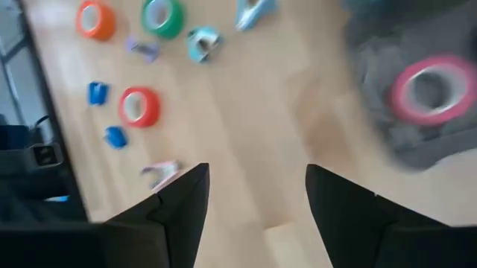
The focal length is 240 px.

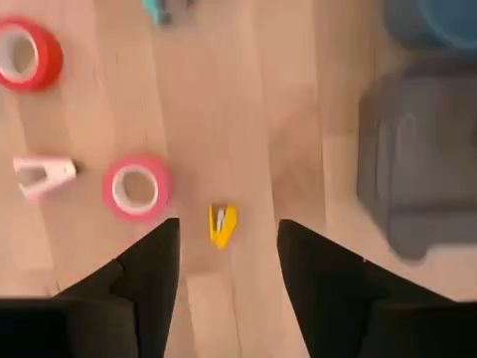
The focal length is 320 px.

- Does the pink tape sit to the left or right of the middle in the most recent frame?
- left
